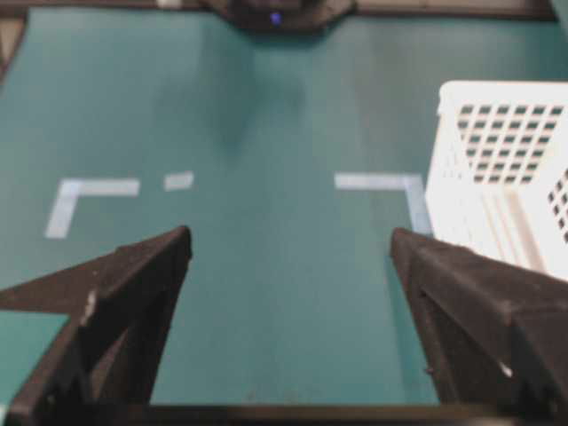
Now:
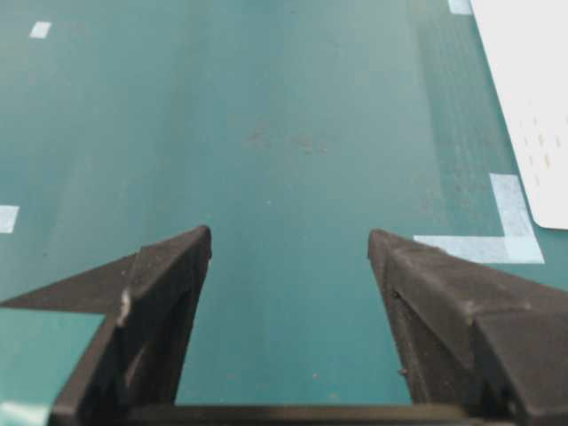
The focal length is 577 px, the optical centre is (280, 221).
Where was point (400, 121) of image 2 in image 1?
[373, 364]
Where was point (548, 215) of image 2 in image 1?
out of view
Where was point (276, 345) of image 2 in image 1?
out of view
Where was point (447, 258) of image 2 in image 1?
on the gripper
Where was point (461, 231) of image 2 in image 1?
out of view
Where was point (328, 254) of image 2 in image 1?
out of view
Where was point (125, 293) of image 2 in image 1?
on the gripper
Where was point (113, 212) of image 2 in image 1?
out of view
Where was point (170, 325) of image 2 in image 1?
on the gripper
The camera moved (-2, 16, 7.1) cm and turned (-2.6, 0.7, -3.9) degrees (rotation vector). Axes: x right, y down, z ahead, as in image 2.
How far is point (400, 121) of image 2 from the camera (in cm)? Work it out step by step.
In image 1: (373, 364)
Lens distortion: small
Without the rotation = (373, 364) rotated by (2.6, -0.7, 3.9) degrees = (356, 342)
Parallax in y = 342 - 121 = 221 px
Pixels from centre = 342 - 221 = 121 px
Depth = (focal length · move down - pixels from centre · move ahead) / parallax = (577 · 16 - 121 · 7.1) / 221 = (9232 - 859.1) / 221 = 8372.9 / 221 = 37.9 cm
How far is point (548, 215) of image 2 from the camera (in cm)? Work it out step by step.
In image 1: out of view, so can't triangulate
Estimated depth ≈ 34.0 cm
